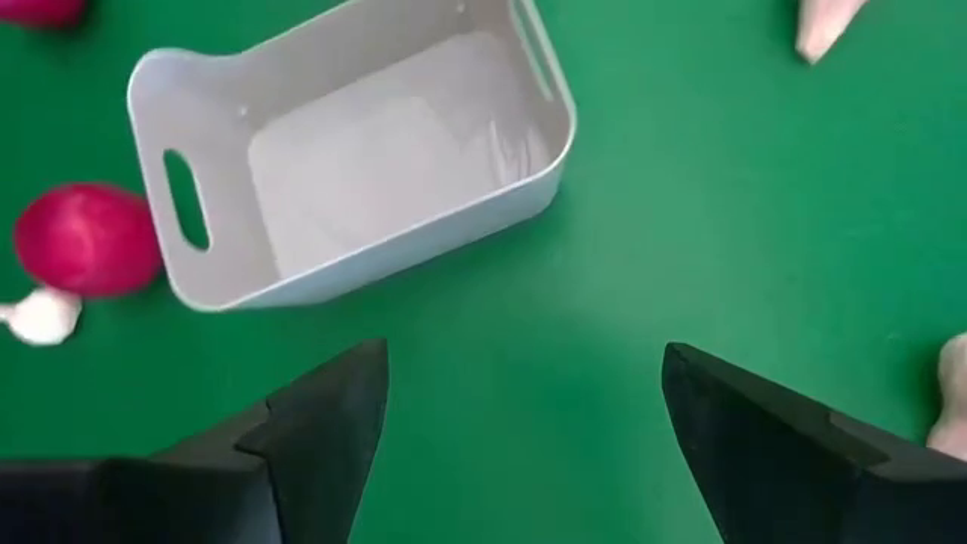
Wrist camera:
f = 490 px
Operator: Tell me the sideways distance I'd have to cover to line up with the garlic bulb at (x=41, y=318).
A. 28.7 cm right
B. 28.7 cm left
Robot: B
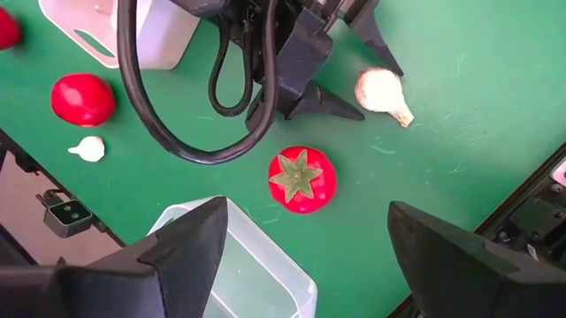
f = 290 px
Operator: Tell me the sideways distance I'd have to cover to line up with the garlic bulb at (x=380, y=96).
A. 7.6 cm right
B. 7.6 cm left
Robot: A
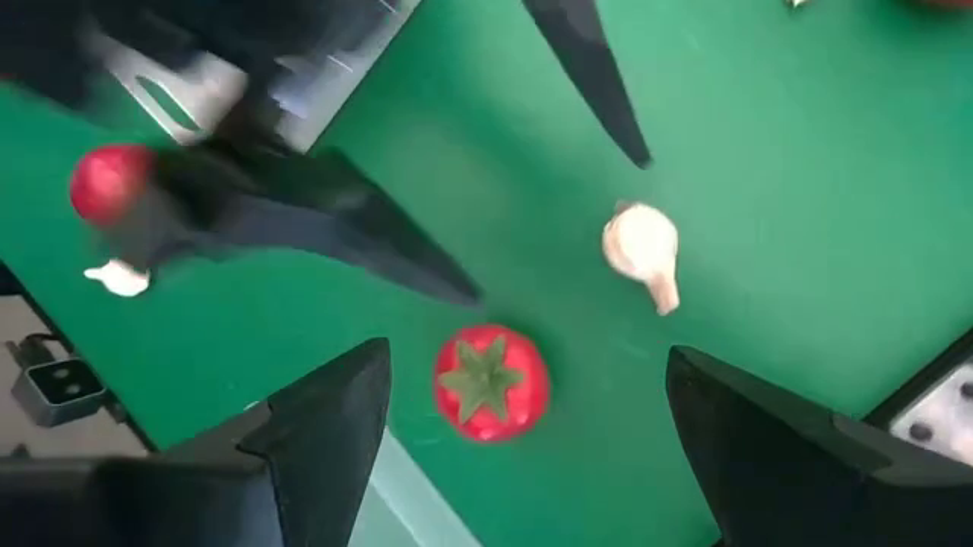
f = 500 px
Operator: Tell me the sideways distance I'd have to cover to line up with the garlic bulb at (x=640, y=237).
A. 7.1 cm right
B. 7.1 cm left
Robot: A
